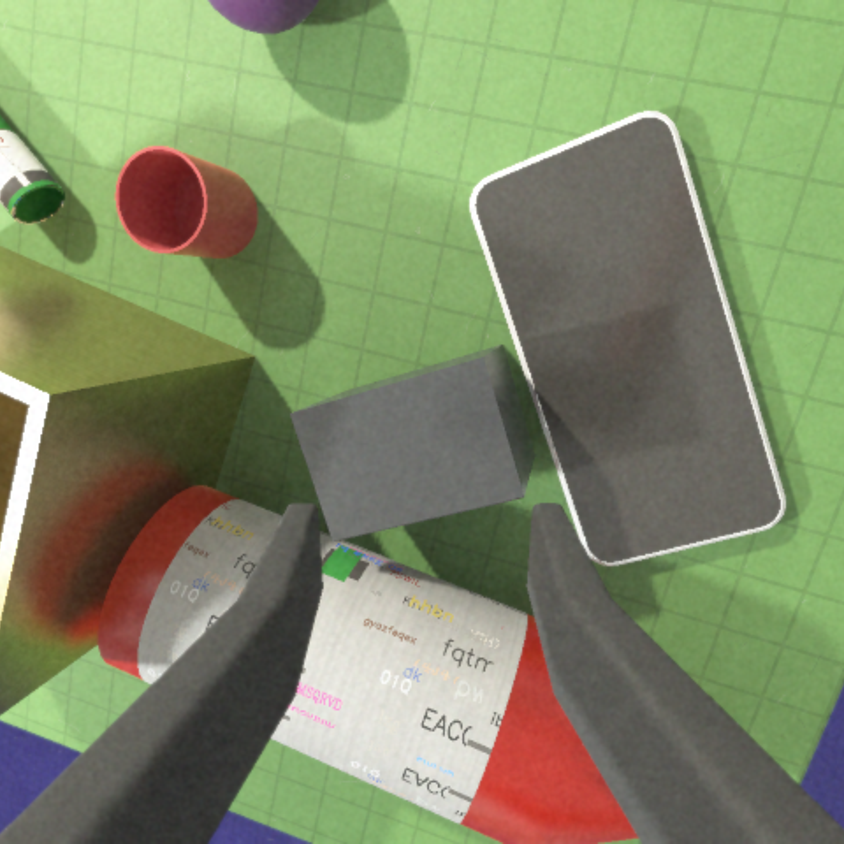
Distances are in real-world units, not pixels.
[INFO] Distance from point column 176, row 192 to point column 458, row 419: 5.7 inches
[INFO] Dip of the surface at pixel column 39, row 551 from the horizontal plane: 90°
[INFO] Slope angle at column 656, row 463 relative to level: 0°
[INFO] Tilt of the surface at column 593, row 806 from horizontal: 28°
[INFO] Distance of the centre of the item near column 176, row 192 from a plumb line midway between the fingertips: 5.3 inches
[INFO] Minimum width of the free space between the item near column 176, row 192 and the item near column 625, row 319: 3.2 inches
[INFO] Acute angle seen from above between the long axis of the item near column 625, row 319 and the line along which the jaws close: 70°
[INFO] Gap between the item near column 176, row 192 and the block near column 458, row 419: 2.6 inches
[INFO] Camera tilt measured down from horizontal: 73°
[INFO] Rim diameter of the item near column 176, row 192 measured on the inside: 1.2 inches
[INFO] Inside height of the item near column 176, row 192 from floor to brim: 1.2 inches
